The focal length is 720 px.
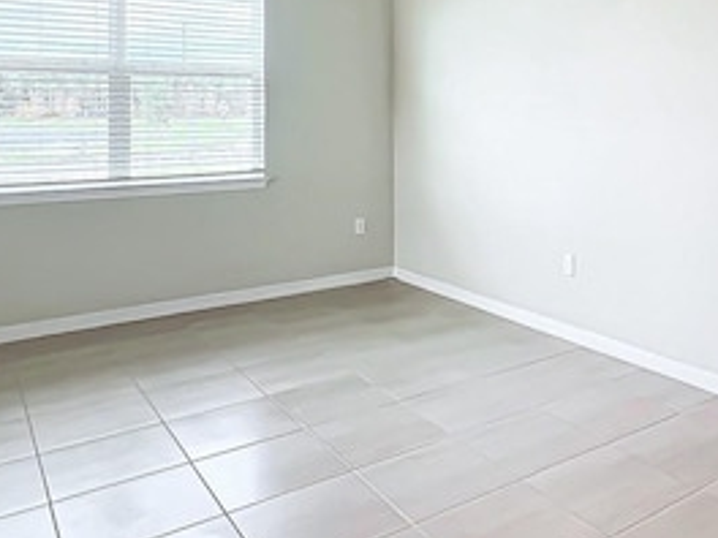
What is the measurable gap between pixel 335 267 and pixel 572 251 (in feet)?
6.92

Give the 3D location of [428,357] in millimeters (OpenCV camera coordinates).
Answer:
(396, 443, 4026)

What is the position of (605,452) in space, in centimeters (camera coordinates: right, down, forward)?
(95, 69, 284)

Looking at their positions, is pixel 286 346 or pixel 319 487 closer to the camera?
pixel 319 487

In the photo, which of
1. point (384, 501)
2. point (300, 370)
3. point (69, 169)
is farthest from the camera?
point (69, 169)

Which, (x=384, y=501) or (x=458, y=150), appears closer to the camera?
(x=384, y=501)

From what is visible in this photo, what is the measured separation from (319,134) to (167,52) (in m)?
1.15

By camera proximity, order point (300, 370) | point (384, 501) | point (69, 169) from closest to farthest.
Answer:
point (384, 501) → point (300, 370) → point (69, 169)

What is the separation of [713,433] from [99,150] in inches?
152

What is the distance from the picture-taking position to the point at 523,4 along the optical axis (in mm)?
4072

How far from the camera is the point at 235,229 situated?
5298 millimetres

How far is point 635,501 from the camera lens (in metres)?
2.49

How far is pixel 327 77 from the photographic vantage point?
5.36 m

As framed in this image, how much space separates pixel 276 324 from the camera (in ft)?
15.8

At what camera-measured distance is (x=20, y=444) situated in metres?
3.43

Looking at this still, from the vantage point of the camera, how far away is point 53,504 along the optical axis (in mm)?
2922

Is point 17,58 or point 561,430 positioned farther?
point 17,58

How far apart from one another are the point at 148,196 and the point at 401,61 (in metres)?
1.96

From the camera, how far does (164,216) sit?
16.7ft

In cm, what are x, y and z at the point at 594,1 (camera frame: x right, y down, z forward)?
(124, -142, 355)

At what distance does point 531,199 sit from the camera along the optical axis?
14.1ft

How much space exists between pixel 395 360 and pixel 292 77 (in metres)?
2.30

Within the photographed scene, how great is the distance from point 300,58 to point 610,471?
3643 mm
